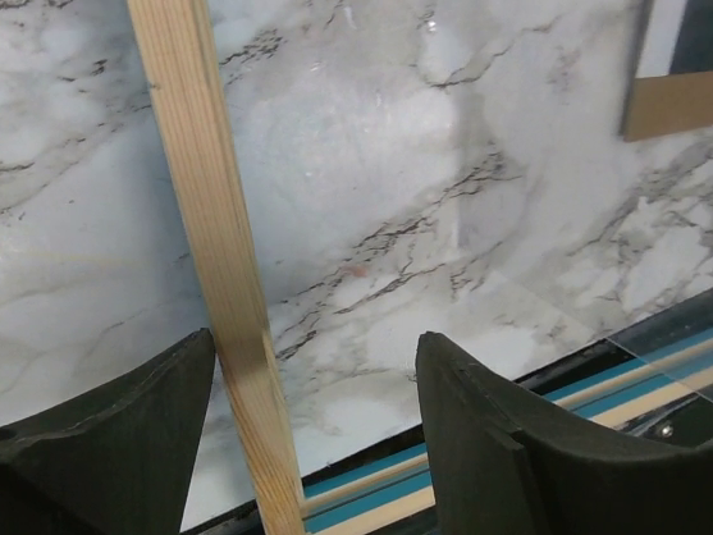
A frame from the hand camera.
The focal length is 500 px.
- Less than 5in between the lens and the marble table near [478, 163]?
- no
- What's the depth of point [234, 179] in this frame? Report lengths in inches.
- The depth is 5.4in.
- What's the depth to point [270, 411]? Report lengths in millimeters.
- Its depth is about 167mm.
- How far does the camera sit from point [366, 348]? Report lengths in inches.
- Roughly 8.0in from the viewpoint.
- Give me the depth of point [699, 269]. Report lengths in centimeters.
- About 27.6cm from the camera.
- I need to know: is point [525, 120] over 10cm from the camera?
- yes
